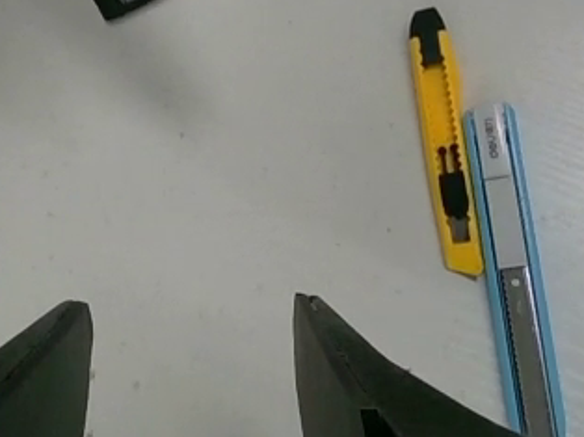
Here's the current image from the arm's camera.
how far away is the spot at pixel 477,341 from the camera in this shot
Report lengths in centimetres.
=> About 27.4 centimetres.
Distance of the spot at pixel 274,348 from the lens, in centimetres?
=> About 29.8 centimetres.
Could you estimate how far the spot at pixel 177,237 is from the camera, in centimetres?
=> About 31.9 centimetres.
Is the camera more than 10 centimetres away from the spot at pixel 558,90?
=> Yes.
